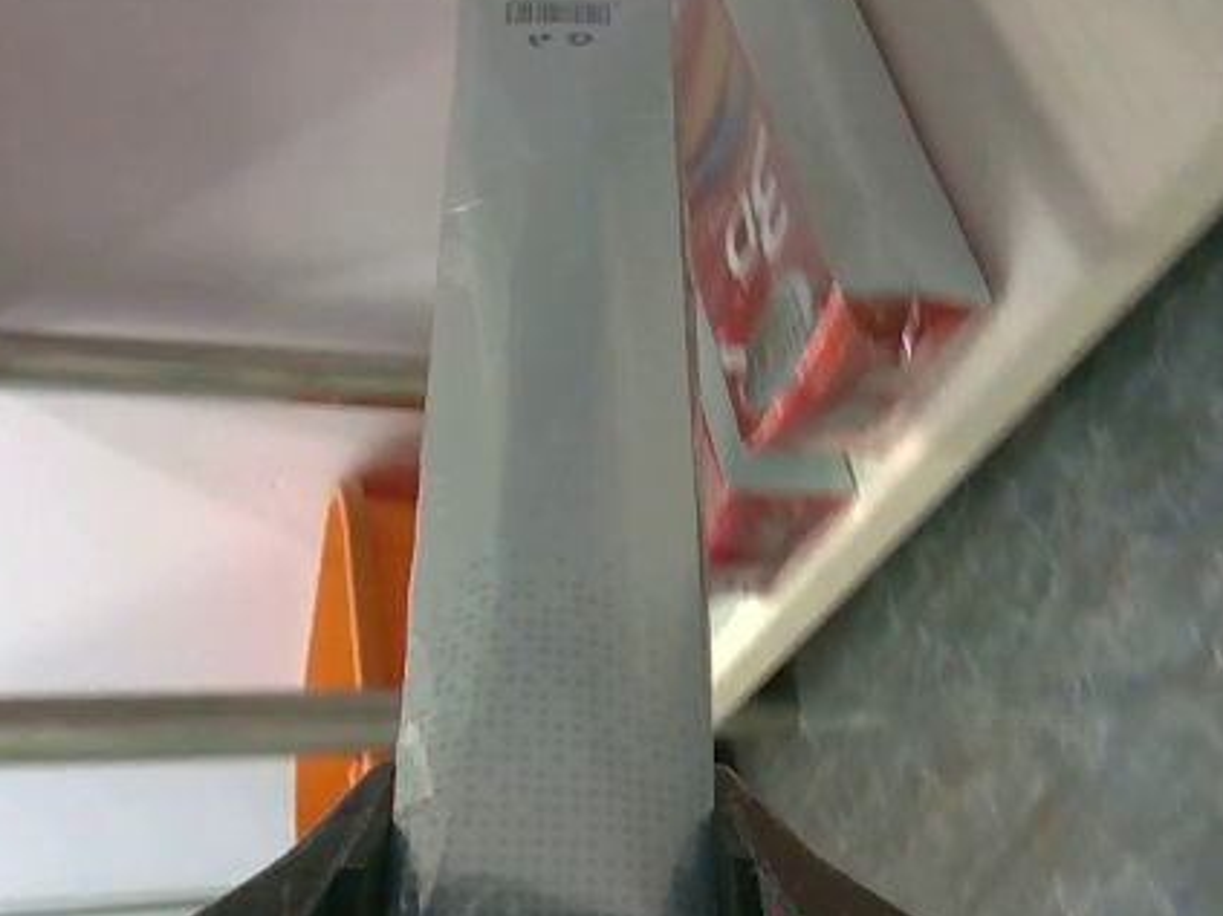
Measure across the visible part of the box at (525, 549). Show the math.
Actual size ≈ 3.4 cm
Edges: (417, 549), (701, 549)
Apparent size = 701 − 417 = 284 px
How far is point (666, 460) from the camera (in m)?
0.14
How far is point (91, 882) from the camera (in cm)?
100.2
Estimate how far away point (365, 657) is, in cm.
46.5
